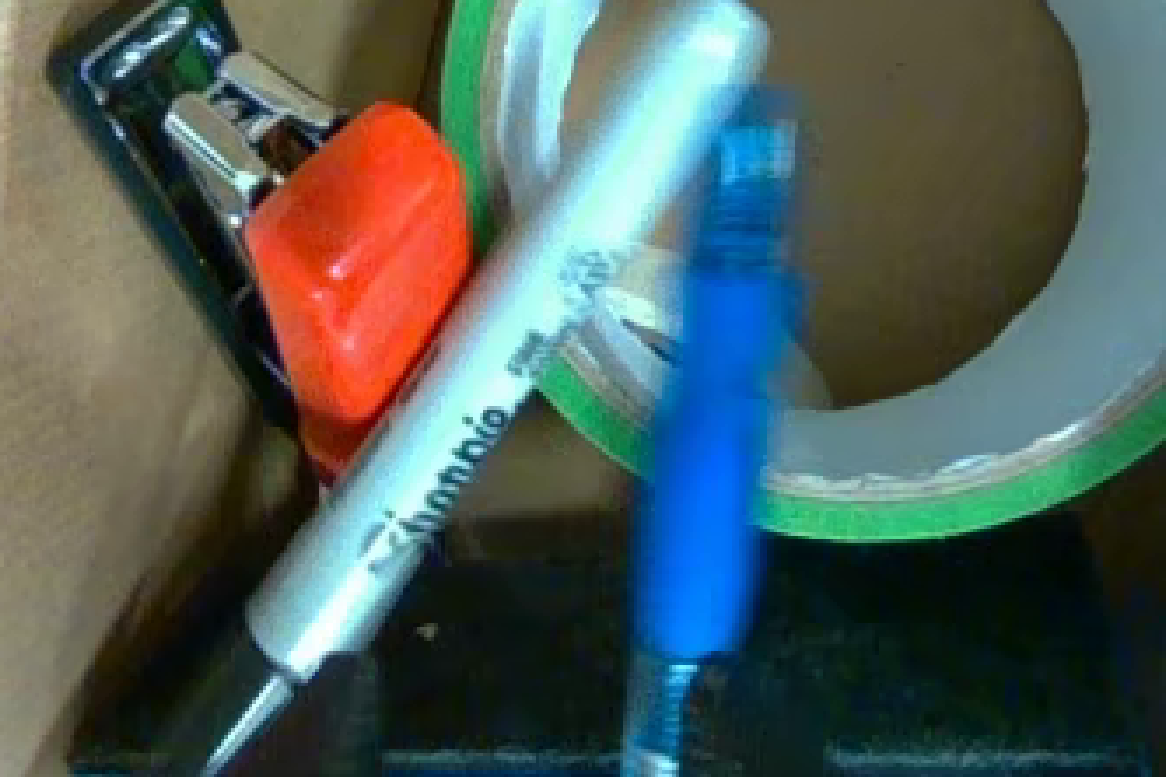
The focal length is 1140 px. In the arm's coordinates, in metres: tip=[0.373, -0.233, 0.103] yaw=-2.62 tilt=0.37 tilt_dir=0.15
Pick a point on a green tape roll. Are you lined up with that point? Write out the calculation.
Green tape roll: at (982, 491)
Spot straight below the gripper: (619, 555)
Offset right in the image ≈ 0.035 m
Offset up in the image ≈ 0.006 m
Image right, in the arm's axes = (cos(yaw), sin(yaw)) = (cos(-2.62), sin(-2.62)) = (-0.867, -0.498)
Image up, in the arm's axes = (-sin(yaw), cos(yaw)) = (0.498, -0.867)
Move = offset right × image right + offset up × image up = 0.035 × (-0.867, -0.498) + 0.006 × (0.498, -0.867) = (-0.027, -0.023) m
Target = tip + move = (0.373, -0.233) + (-0.027, -0.023) = (0.346, -0.256) m
Distance to move = √((-0.027)² + (-0.023)²) = 0.035 m
Lined up (within 0.02 m)? 0.035 ≥ 0.02, so no
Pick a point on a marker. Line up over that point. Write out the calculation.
Marker: at (344, 568)
Spot straight below the gripper: (619, 555)
Offset right in the image ≈ -0.028 m
Offset up in the image ≈ -0.004 m
Image right, in the arm's axes = (cos(yaw), sin(yaw)) = (cos(-2.62), sin(-2.62)) = (-0.867, -0.498)
Image up, in the arm's axes = (-sin(yaw), cos(yaw)) = (0.498, -0.867)
Move = offset right × image right + offset up × image up = -0.028 × (-0.867, -0.498) + (-0.004) × (0.498, -0.867) = (0.022, 0.017) m
Target = tip + move = (0.373, -0.233) + (0.022, 0.017) = (0.395, -0.216) m
Distance to move = √(0.022² + 0.017²) = 0.028 m
Lined up to begin with (within 0.02 m)? 0.028 ≥ 0.02, so no
